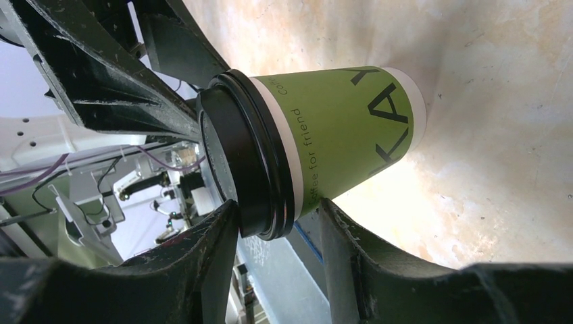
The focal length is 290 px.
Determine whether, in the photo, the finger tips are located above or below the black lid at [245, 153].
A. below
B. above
A. below
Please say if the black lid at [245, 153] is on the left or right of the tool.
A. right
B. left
B. left
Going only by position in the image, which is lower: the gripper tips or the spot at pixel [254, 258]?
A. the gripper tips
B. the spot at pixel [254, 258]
B. the spot at pixel [254, 258]
